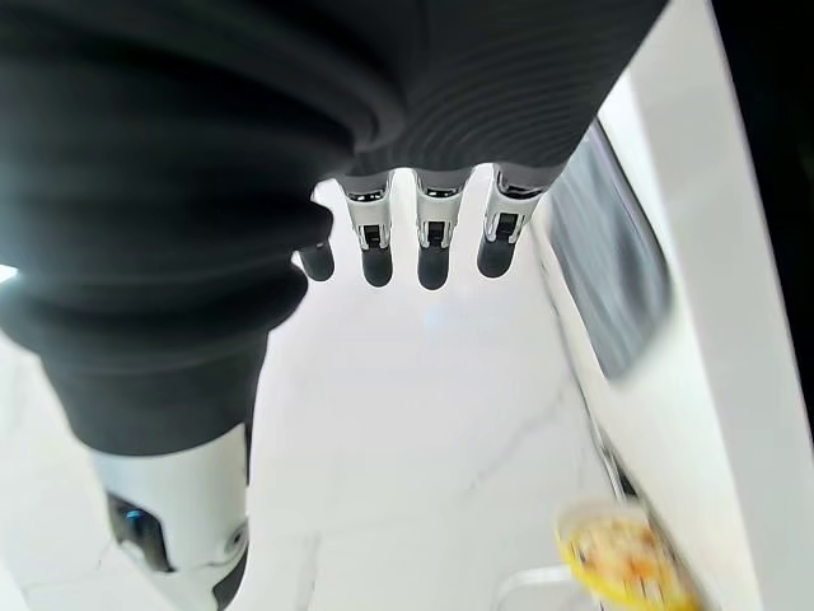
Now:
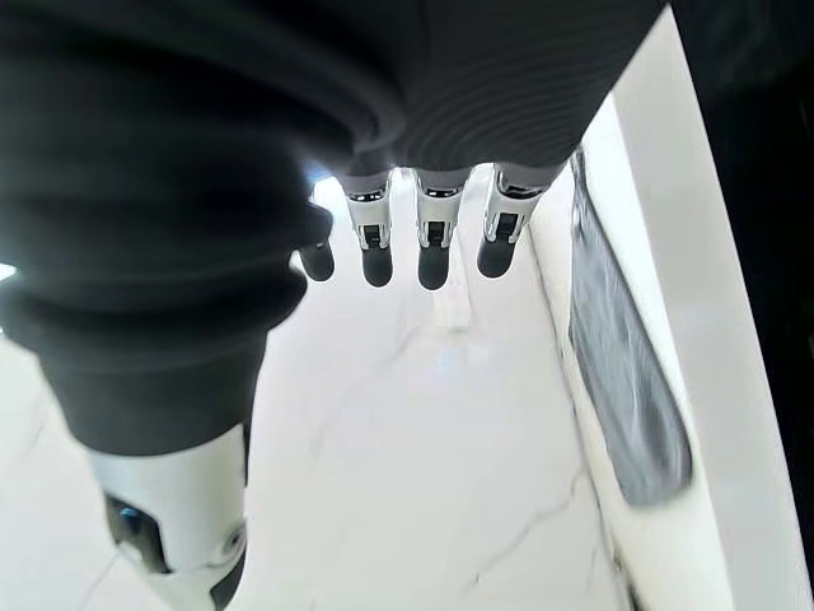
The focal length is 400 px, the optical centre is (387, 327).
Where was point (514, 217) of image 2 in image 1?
on the gripper
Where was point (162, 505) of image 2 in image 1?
on the gripper
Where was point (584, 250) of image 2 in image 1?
hidden
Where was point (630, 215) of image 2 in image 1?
hidden
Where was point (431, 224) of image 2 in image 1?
on the gripper
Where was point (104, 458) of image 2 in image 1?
on the gripper
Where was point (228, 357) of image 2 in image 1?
on the gripper
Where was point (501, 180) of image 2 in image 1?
on the gripper
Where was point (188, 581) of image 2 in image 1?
on the gripper
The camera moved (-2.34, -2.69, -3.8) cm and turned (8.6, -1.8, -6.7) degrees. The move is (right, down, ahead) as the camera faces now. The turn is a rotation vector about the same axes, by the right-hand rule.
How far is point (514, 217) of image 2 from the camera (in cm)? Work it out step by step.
In image 1: it moves with the camera, so can't triangulate
Depth by eye ≈ 14.9 cm
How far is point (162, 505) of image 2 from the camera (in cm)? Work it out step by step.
In image 1: it moves with the camera, so can't triangulate
Depth by eye ≈ 6.5 cm
